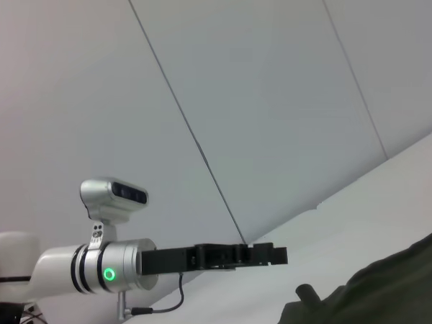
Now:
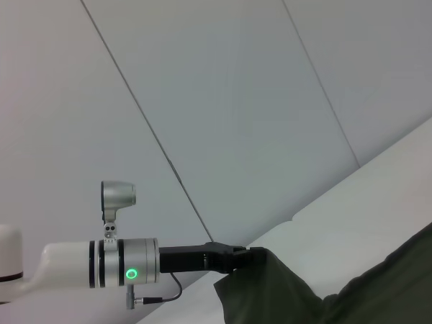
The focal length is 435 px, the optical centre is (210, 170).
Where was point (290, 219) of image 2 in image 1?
[315, 207]
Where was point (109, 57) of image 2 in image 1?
[143, 42]
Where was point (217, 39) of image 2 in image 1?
[249, 25]
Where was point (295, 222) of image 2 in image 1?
[320, 210]
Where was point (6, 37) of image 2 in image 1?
[46, 19]
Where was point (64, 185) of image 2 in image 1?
[97, 165]
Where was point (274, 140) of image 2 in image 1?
[302, 128]
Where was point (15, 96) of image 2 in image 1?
[53, 77]
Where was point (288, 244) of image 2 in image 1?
[313, 231]
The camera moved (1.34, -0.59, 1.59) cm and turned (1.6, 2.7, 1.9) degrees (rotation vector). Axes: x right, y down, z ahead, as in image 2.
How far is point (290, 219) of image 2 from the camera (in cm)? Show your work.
Same point in image 1: (315, 207)
Lens distortion: small
Without the rotation = (315, 207) rotated by (-1.6, -2.7, -1.9) degrees = (295, 216)
Shift in x = 295 − 290 = 5 px, too small to triangulate
Depth ≈ 95.0 cm
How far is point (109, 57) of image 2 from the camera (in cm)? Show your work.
Same point in image 1: (143, 42)
Lens distortion: small
Without the rotation = (143, 42) rotated by (-1.6, -2.7, -1.9) degrees = (118, 57)
Shift in x = 118 − 109 = 9 px, too small to triangulate
Depth ≈ 79.9 cm
